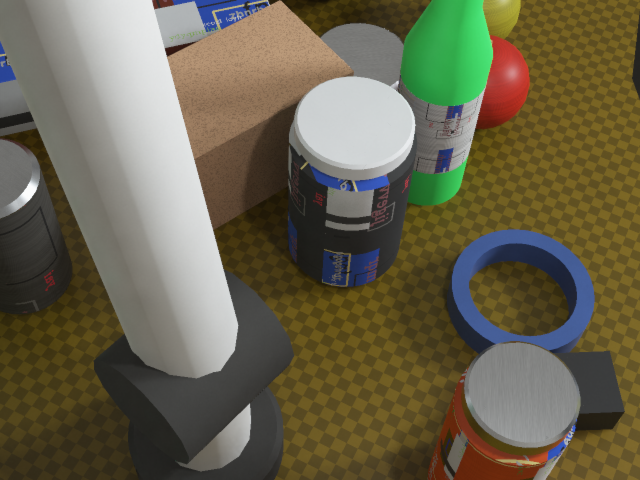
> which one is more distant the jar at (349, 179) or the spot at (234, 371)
the jar at (349, 179)
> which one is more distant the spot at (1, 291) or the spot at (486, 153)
the spot at (486, 153)
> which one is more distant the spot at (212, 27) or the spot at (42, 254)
the spot at (212, 27)
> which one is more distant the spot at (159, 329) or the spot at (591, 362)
the spot at (591, 362)
